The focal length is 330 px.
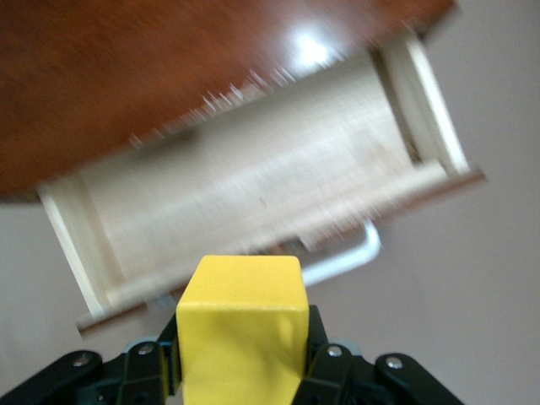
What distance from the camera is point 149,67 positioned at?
8.61 inches

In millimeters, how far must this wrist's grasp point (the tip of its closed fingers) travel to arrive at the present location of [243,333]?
44

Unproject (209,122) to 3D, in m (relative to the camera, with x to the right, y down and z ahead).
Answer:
(-0.059, -0.076, 0.306)

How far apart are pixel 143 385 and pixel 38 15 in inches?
9.89

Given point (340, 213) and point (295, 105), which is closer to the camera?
point (340, 213)

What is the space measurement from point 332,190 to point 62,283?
1.241ft

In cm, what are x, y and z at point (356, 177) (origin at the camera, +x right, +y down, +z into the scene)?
(7.8, -2.4, 30.3)

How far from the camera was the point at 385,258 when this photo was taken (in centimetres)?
42.1

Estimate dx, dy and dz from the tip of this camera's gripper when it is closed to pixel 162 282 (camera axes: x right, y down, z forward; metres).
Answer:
(-0.085, 0.009, 0.121)

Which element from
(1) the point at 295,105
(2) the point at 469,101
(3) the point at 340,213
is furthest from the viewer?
(2) the point at 469,101

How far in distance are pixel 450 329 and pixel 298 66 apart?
0.391m

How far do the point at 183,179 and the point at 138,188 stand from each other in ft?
0.144

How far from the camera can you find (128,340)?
1.418ft

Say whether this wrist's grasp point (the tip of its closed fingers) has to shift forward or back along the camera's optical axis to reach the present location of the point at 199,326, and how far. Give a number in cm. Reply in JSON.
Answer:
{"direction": "back", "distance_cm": 4.3}

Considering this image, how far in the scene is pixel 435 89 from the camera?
260 millimetres

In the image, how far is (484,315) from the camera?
0.419m

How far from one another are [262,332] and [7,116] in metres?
0.234

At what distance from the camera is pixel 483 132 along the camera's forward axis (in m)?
0.416

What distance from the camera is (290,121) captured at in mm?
304

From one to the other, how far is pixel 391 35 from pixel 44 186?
28.5 centimetres

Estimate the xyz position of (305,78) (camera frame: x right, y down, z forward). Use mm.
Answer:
(31, -117, 302)

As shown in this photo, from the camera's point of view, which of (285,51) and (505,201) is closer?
(285,51)

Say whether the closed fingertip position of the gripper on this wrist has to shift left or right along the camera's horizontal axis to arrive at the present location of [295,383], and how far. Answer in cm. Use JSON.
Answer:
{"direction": "right", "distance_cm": 2.0}

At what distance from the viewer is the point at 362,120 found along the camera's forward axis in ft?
0.989

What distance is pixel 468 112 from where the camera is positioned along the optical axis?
0.416m

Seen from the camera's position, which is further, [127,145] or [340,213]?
[340,213]

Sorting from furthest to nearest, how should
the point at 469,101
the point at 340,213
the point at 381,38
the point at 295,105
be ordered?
the point at 469,101 → the point at 295,105 → the point at 340,213 → the point at 381,38
